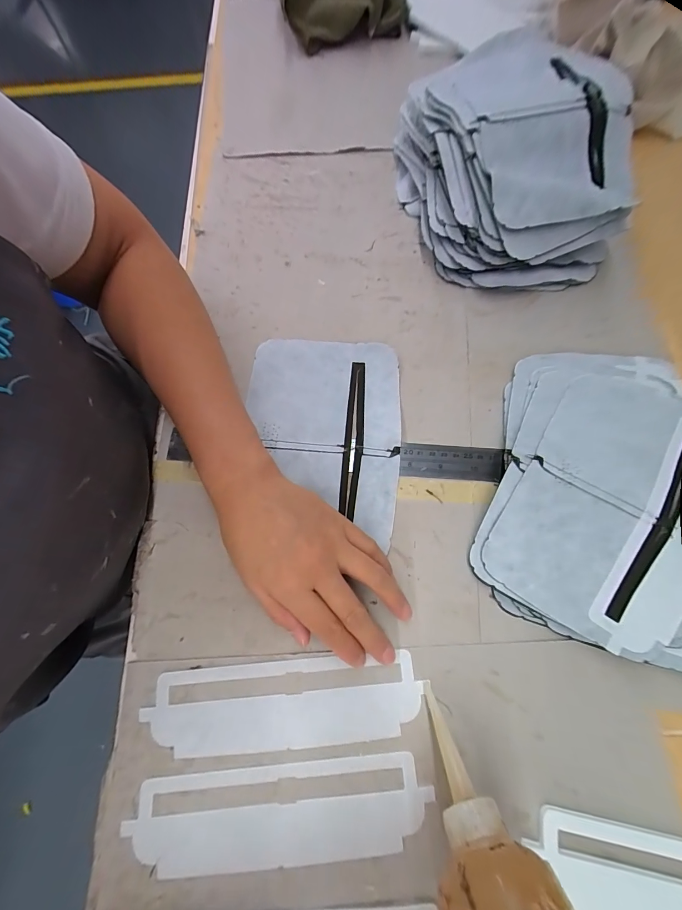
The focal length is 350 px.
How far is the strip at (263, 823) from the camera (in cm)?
22.1
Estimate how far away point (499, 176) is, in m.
0.288
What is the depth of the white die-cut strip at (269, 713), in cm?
24.0
